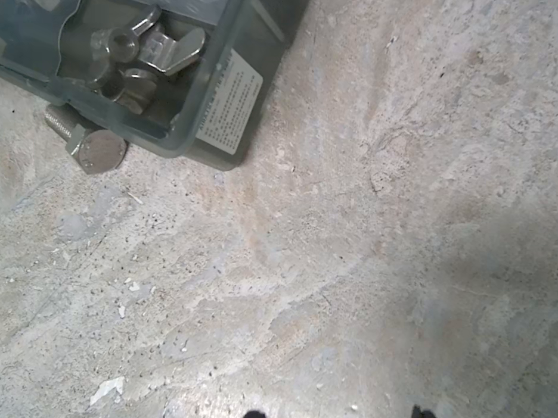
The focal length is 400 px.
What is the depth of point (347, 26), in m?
0.185
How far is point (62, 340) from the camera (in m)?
0.208
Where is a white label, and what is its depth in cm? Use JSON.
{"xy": [237, 91], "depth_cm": 16.4}
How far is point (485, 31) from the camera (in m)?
0.165
